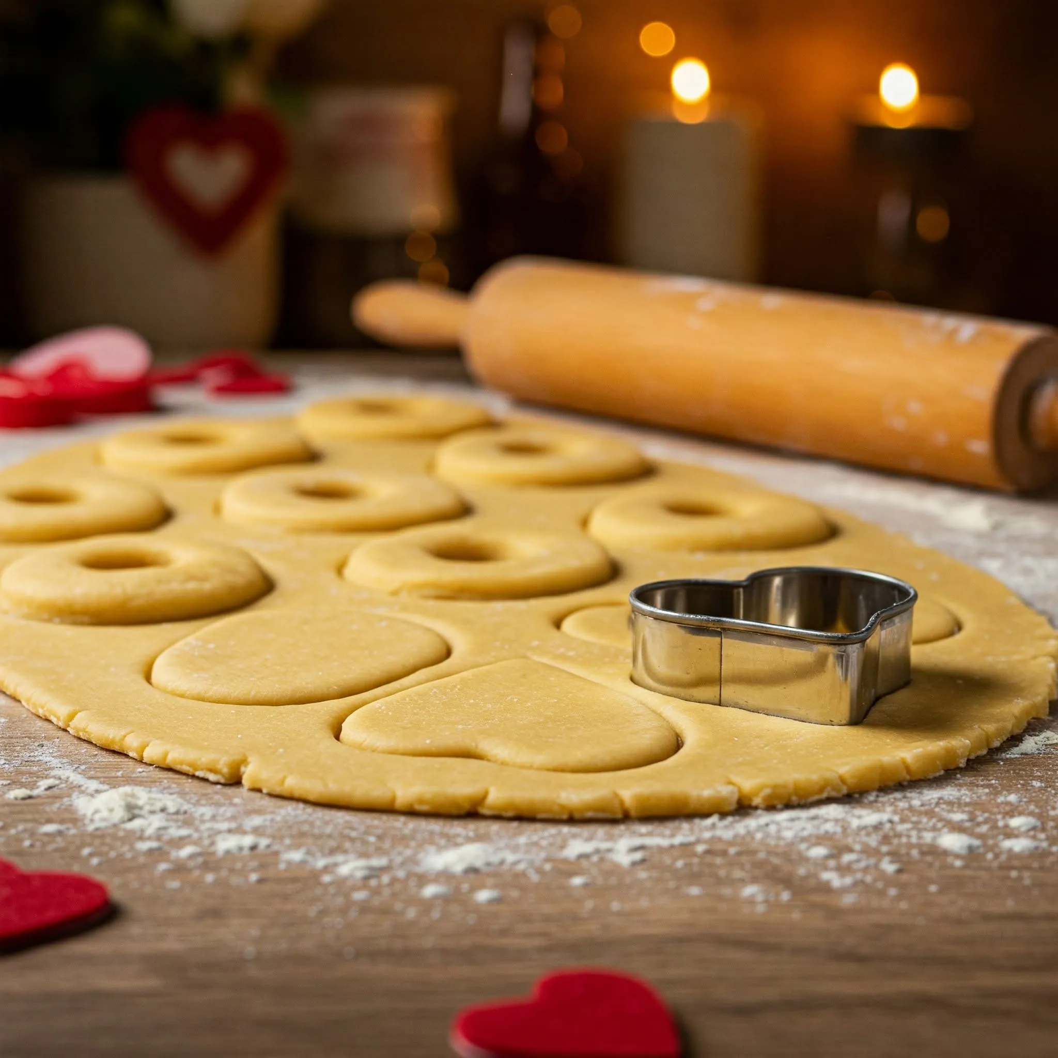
What gripper opening do I need for the red felt heart seen at 206,169? [cm]
7 cm.
How long would the white ceramic pot be if I held it up to a ruler? [cm]
12 cm.
I'd like to know the width of the white pillar candle. [cm]
7 cm.
